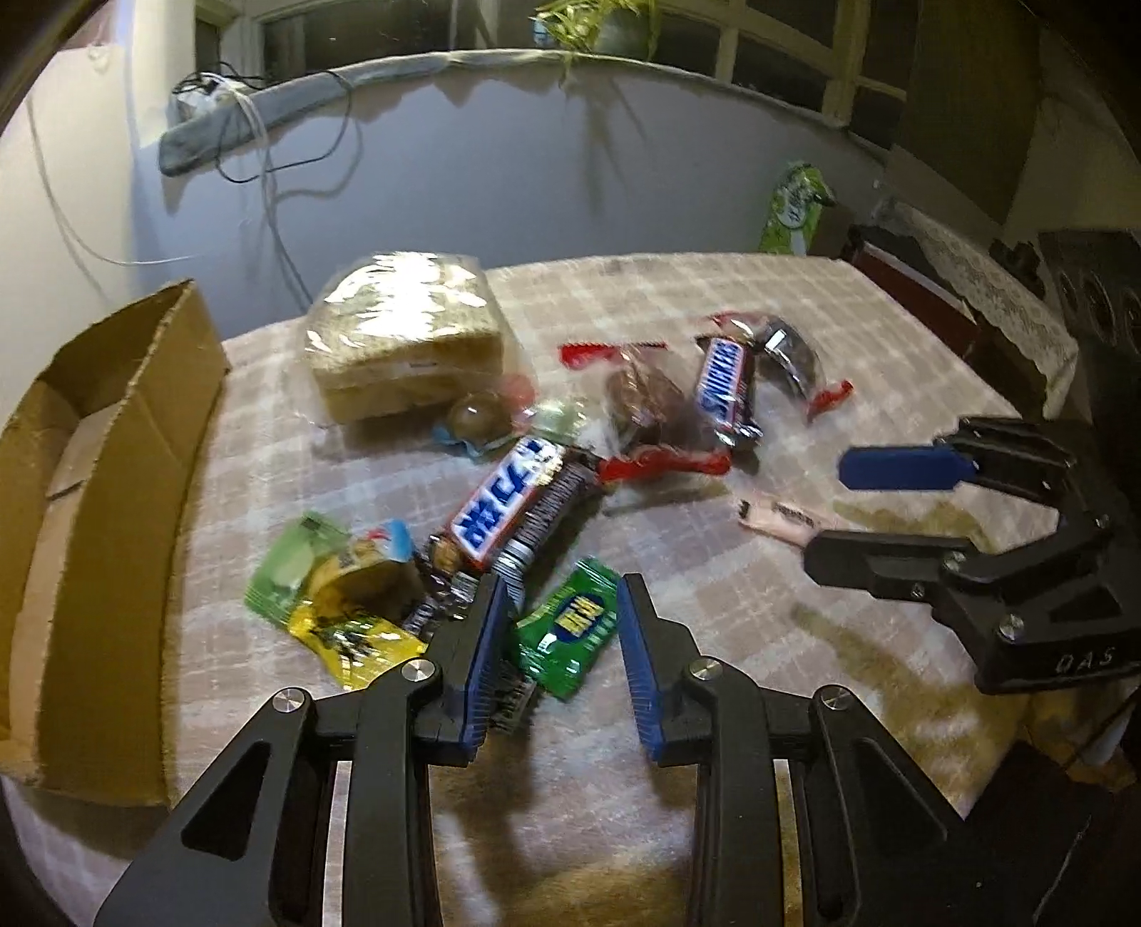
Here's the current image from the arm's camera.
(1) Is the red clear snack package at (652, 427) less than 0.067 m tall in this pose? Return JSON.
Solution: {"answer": true}
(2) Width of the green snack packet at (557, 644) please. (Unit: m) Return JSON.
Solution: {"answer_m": 0.023}
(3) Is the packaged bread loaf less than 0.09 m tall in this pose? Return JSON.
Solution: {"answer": true}
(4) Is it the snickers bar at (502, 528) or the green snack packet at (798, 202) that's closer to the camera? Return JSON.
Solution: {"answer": "snickers bar"}
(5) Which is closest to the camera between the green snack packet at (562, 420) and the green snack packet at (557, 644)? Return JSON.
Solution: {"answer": "green snack packet at (557, 644)"}
